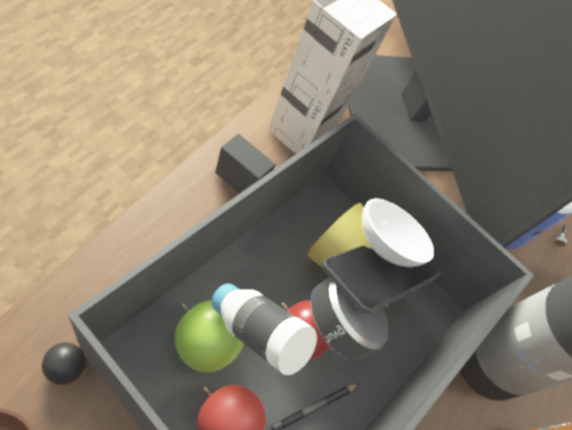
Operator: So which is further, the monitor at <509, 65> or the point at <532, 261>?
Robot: The point at <532, 261>.
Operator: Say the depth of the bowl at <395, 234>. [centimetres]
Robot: 57.4 cm.
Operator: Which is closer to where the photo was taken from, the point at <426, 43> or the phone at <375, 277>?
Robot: The phone at <375, 277>.
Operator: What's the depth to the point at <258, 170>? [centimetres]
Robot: 60.2 cm.
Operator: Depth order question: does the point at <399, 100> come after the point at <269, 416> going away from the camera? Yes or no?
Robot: Yes.
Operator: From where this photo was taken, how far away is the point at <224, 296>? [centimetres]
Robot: 46.8 cm.
